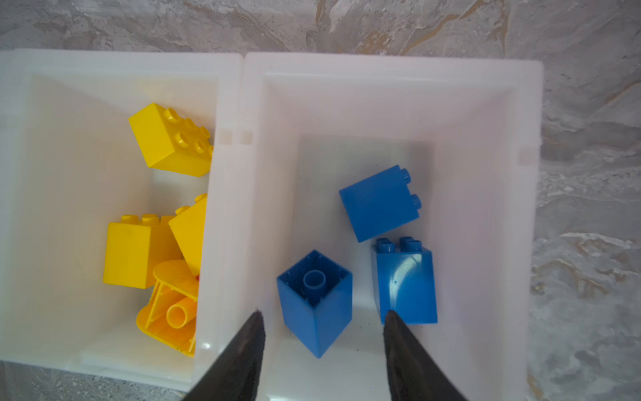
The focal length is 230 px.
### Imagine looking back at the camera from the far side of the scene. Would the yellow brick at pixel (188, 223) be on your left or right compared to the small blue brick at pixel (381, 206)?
right

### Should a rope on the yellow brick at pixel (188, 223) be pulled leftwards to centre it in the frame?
no

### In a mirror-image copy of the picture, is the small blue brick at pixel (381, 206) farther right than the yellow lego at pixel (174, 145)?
no

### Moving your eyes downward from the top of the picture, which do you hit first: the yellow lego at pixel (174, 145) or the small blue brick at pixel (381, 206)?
the yellow lego

